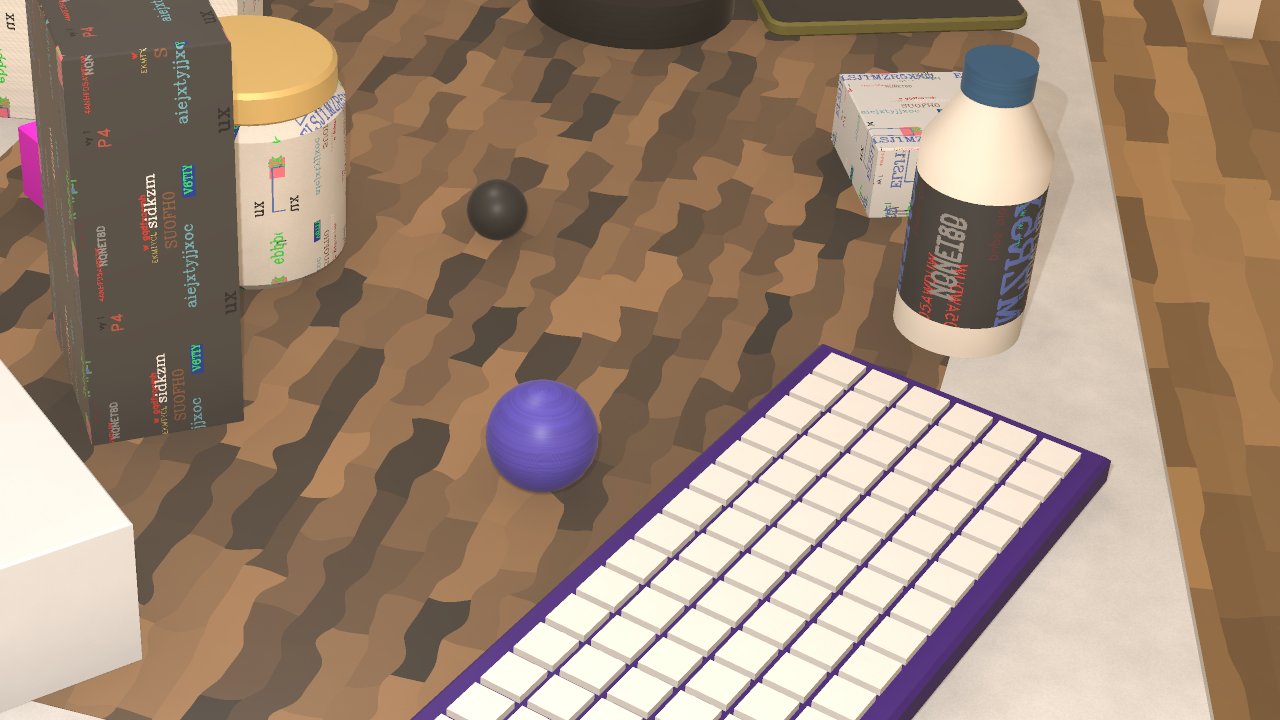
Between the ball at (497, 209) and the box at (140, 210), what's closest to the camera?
the box

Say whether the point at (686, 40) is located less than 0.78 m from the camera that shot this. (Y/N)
N

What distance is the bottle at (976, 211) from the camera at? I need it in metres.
0.940 m

